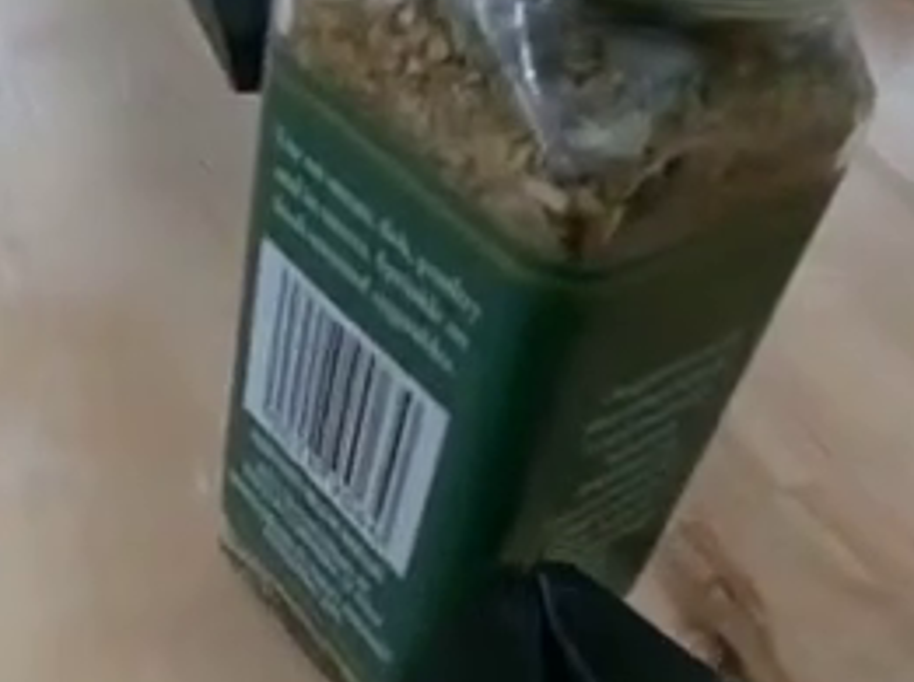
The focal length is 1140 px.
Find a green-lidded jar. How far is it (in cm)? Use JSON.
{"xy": [572, 89], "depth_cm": 8.7}
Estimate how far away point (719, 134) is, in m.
0.09
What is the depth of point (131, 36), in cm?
24.9
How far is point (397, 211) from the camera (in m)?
0.10
